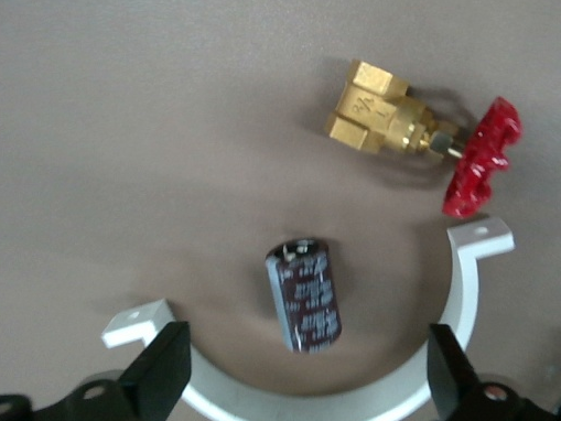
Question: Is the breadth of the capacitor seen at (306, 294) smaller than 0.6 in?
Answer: No

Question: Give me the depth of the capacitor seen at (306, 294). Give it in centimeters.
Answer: 20.0 cm

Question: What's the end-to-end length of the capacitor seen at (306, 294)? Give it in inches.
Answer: 2.1 in

